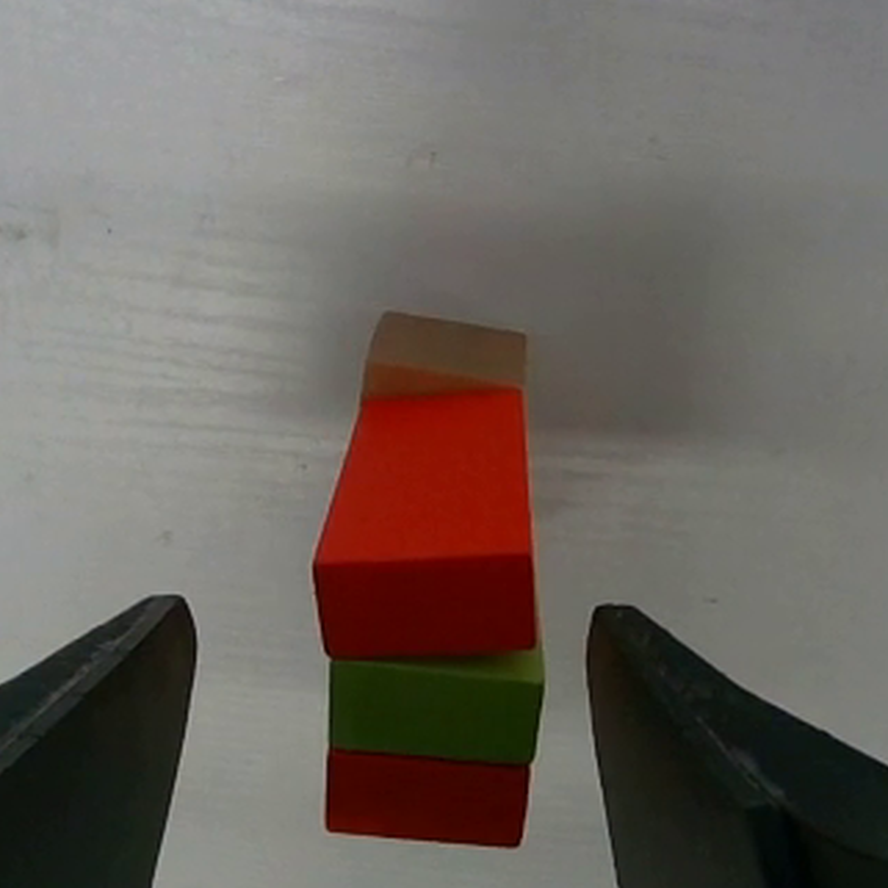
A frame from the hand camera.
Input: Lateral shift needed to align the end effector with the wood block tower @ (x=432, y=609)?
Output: 0.6 centimetres to the right.
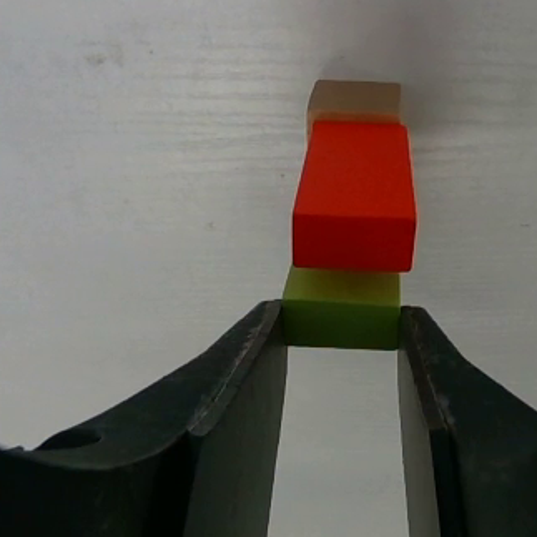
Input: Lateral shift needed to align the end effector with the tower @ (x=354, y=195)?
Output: 0.3 centimetres to the right.
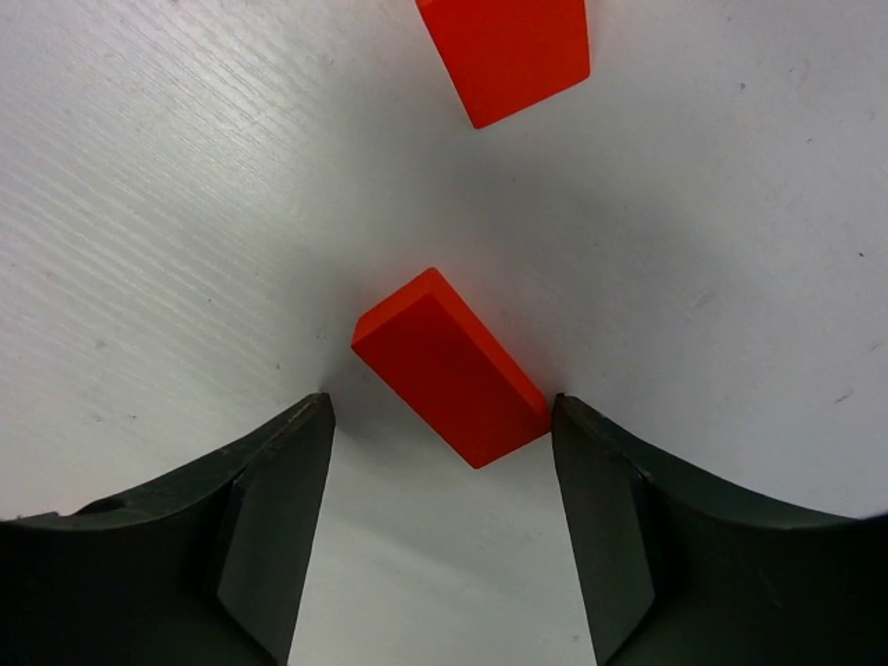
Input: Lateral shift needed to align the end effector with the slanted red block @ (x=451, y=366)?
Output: 0.3 centimetres to the right.
